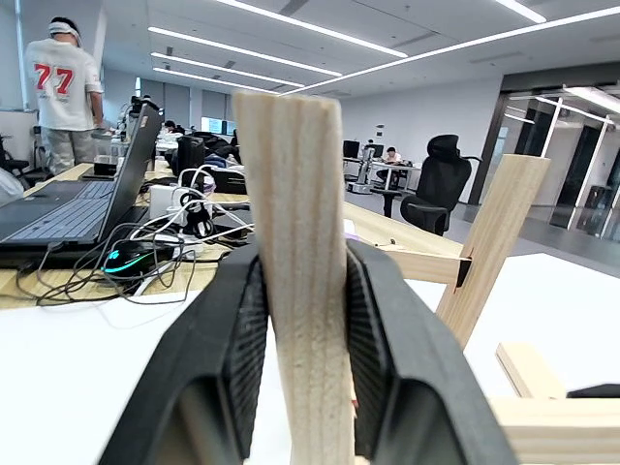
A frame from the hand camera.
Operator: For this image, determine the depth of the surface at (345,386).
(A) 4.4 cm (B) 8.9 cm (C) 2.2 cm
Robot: B
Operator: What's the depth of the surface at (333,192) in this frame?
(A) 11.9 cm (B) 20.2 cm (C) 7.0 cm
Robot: C
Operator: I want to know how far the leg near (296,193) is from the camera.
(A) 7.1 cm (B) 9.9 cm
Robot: A
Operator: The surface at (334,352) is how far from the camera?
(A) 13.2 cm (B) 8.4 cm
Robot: B
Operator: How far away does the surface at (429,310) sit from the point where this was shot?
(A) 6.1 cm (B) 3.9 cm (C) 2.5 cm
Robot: A
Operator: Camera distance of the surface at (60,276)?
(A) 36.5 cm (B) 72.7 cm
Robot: A
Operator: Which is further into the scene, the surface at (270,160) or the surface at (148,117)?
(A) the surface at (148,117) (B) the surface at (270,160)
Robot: A
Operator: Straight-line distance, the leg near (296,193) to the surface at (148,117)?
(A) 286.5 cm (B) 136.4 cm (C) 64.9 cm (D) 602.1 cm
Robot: C
